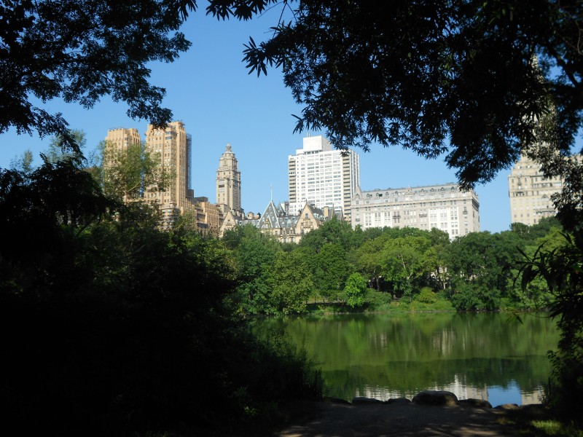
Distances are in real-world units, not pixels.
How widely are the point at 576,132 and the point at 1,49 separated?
7107 millimetres

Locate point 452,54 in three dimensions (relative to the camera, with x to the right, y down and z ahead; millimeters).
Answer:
(1671, -1701, 5738)

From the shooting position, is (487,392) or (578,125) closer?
(578,125)

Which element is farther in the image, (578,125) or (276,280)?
(276,280)

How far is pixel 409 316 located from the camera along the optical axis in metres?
46.6

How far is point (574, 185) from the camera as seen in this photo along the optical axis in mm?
7707

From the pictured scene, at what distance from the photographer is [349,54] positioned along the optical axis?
21.4 feet

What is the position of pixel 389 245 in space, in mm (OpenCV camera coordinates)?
(10641, 2888, 59906)

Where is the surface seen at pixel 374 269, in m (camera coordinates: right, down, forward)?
(8.74, 5.31, 57.81)

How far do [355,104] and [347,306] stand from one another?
4911 cm

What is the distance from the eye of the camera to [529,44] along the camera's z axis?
5578 mm

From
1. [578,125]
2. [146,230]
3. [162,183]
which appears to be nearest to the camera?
[578,125]

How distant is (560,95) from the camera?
5.81 meters

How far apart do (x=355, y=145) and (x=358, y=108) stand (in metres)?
1.02

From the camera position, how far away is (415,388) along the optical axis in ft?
50.9

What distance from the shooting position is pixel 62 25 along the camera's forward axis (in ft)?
26.4

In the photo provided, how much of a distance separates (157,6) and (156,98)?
1.64m

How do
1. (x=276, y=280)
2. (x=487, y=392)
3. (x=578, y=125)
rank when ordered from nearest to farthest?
(x=578, y=125) → (x=487, y=392) → (x=276, y=280)

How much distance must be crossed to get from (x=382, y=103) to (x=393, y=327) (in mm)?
31087

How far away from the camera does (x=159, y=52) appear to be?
29.7 ft

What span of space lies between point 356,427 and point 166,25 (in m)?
6.48

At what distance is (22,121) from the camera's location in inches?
292

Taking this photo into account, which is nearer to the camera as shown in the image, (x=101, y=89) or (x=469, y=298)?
(x=101, y=89)
